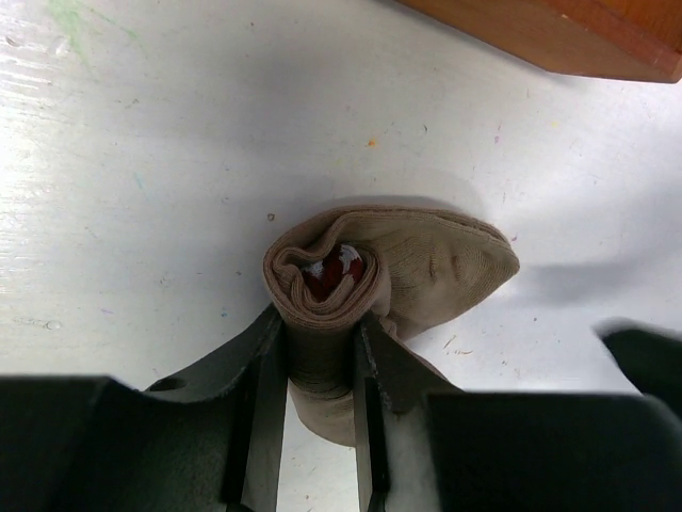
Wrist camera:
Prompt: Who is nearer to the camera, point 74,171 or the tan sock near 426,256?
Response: It looks like point 74,171 is nearer.

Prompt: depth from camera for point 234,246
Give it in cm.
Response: 14.2 centimeters, roughly.

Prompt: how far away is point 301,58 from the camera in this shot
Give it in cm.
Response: I'd say 12.3 centimeters.

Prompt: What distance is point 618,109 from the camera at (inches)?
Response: 7.5 inches or so.

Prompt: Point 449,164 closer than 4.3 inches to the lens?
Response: nope

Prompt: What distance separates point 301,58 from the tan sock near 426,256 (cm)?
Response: They're about 8.7 centimeters apart.

